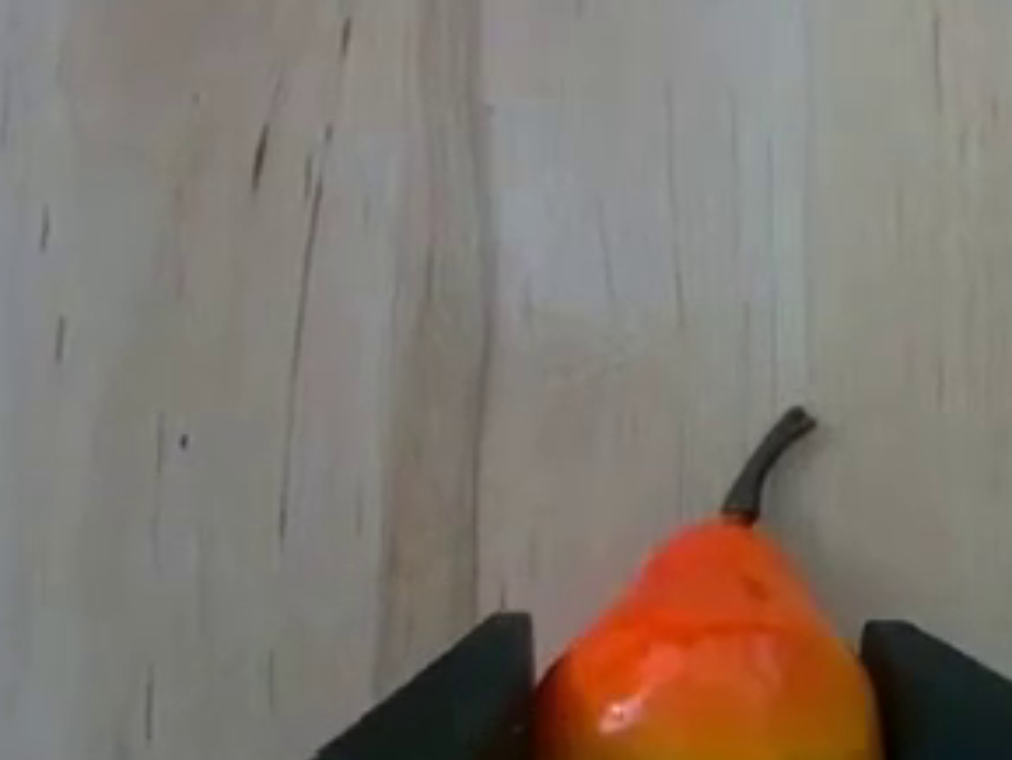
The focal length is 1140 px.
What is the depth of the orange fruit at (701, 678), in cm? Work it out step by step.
Physical span: about 2.6 cm
Edge pixels: (535, 716), (846, 647)
Apparent span = sqrt((846 - 535)^2 + (716 - 647)^2) = 319 px
Distance = focal length * physical span / apparent span = 1140 * 2.6 / 319 = 9.3 cm
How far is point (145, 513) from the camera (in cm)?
11.3
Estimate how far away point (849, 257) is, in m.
0.123
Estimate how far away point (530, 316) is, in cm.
11.9
